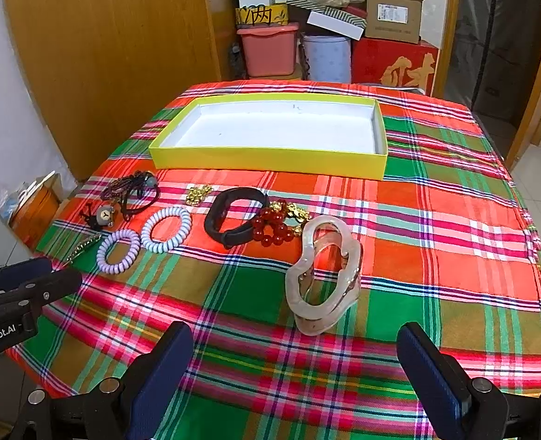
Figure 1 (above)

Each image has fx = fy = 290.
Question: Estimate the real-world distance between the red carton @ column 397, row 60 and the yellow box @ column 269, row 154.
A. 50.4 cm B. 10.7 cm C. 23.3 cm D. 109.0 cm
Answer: D

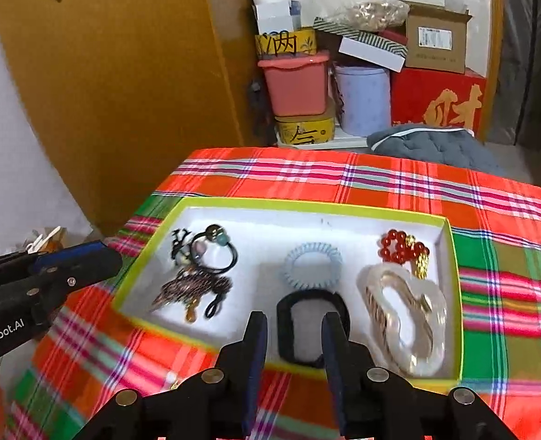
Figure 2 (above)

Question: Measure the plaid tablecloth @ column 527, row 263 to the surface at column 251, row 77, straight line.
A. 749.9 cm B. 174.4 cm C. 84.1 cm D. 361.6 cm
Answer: C

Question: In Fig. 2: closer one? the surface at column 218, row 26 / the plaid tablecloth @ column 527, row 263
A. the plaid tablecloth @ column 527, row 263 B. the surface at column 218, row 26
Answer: A

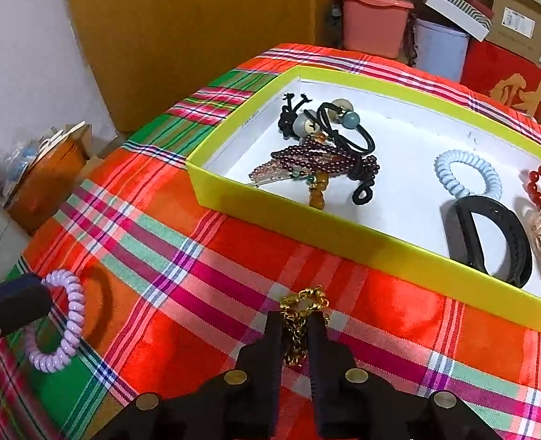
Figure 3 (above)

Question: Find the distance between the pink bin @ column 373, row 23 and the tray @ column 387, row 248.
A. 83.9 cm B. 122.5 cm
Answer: A

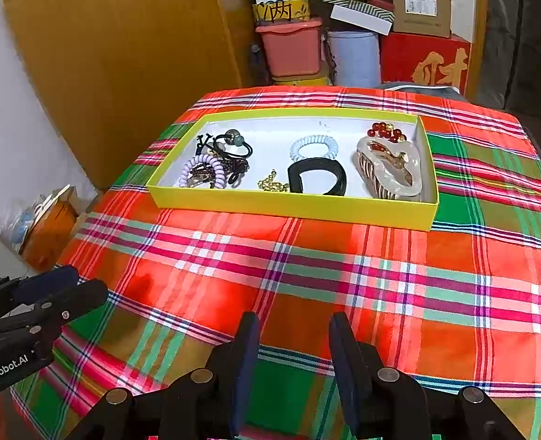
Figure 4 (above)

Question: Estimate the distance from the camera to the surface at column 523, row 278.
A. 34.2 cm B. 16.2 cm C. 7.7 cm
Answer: B

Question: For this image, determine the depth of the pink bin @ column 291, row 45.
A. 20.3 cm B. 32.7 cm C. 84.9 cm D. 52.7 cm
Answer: C

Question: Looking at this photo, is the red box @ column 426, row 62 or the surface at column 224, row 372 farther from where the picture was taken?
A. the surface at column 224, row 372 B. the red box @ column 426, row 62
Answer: B

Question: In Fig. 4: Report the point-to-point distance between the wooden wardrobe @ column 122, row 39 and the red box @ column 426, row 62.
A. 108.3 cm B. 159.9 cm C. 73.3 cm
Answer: A

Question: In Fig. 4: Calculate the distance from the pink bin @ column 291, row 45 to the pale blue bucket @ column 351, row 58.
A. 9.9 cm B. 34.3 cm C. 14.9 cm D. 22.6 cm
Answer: D

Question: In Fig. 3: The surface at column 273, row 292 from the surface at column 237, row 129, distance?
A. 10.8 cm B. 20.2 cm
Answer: A

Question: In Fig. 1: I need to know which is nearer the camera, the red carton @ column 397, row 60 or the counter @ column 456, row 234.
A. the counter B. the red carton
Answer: A

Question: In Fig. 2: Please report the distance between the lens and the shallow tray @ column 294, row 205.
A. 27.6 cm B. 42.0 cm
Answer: A

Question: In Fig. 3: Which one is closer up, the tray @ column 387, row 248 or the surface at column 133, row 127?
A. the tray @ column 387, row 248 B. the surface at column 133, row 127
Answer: A

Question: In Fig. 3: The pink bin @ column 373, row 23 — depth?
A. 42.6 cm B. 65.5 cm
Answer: B

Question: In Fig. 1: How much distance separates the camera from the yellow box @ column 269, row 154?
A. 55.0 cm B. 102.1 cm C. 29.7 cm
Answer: C

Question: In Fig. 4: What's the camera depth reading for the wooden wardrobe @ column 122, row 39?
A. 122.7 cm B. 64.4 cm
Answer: B

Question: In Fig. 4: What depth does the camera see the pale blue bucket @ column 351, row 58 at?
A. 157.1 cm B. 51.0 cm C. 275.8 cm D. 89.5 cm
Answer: D

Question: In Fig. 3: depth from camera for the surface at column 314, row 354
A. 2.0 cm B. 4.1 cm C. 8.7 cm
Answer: C

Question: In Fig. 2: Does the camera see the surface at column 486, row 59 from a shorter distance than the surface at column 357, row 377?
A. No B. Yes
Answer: A

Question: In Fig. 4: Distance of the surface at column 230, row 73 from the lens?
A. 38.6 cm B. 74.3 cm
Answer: B

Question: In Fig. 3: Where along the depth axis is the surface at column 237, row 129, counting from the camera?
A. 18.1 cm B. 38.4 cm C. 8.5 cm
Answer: A

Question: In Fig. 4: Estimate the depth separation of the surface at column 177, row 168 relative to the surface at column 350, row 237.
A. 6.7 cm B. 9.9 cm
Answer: B

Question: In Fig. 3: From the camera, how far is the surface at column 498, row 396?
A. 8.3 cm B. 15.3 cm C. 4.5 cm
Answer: A

